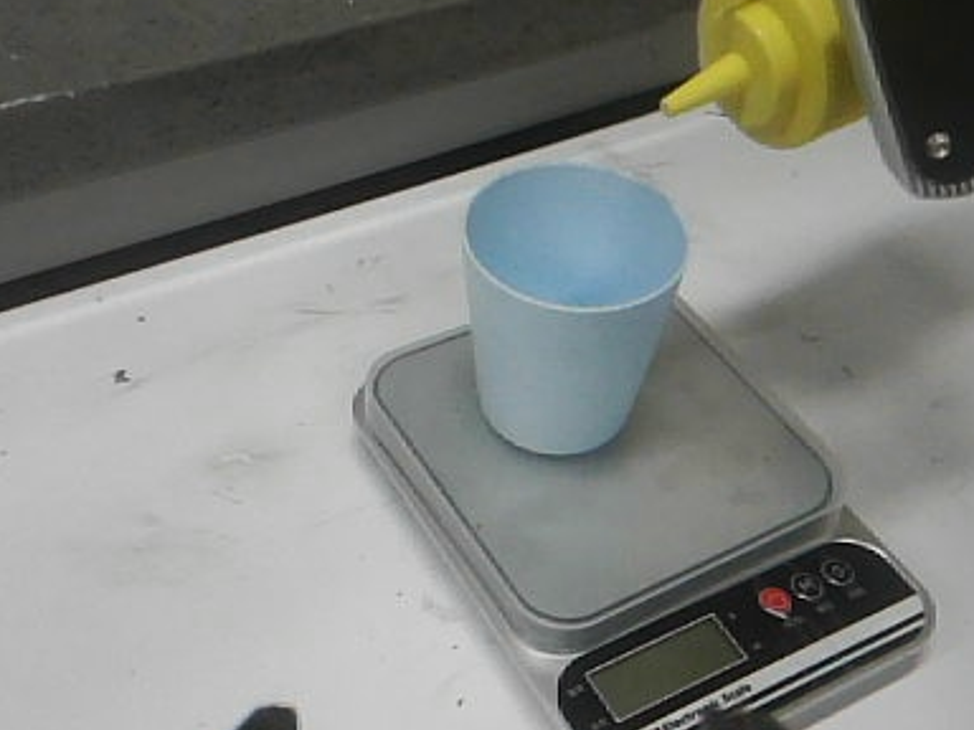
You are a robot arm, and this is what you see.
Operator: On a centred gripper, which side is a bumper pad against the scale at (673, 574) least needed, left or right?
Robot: left
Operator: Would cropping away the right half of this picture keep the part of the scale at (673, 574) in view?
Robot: no
